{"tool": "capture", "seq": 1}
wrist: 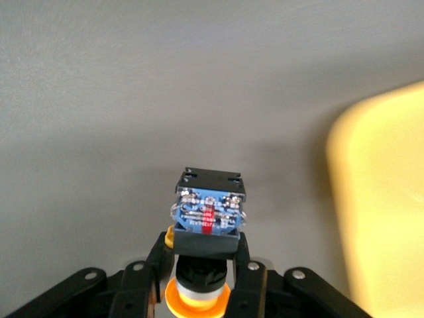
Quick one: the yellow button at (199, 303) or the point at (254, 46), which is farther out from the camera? The point at (254, 46).
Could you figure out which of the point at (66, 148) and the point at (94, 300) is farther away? The point at (66, 148).
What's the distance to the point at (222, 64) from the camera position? 20.4 centimetres.
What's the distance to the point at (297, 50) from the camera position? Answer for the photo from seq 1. 20.2 centimetres.
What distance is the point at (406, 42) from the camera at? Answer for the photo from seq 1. 20.1 centimetres.
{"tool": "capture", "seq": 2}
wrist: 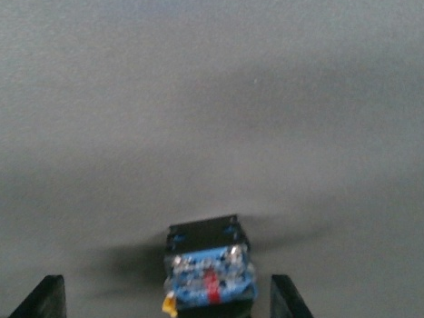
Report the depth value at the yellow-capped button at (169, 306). 15.4 centimetres.
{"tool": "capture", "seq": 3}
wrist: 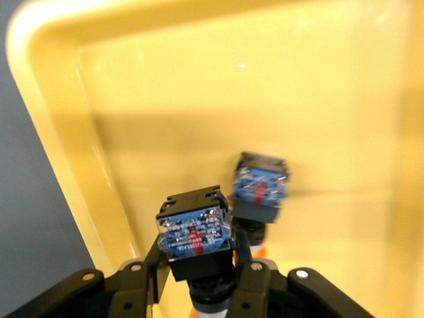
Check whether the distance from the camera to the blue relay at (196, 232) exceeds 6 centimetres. Yes.
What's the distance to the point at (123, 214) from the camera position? 22.1 centimetres.
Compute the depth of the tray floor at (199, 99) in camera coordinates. 18.1 centimetres.
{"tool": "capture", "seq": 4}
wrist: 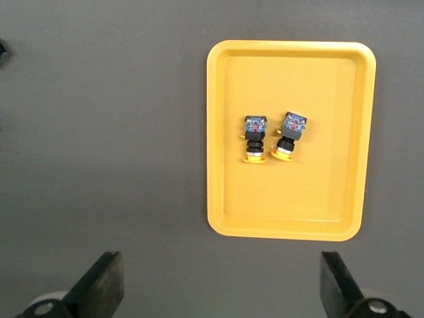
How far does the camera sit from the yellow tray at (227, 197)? 61.4 centimetres.
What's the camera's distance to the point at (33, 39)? 60.6 centimetres.
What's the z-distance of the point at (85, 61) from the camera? 60.0 centimetres.
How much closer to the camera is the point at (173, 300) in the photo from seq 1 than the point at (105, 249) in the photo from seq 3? 5.8 centimetres.
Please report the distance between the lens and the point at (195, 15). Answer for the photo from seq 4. 55.0 centimetres.
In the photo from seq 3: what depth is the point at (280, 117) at 17.9 centimetres.
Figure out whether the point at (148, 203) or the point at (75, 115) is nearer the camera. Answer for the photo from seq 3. The point at (75, 115).
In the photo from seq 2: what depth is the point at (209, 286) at 14.5 centimetres.
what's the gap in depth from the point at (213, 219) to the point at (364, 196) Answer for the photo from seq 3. 6.7 centimetres.
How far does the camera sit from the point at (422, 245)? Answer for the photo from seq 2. 17.6 centimetres.
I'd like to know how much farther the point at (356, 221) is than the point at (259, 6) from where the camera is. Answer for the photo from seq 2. 2.9 centimetres.
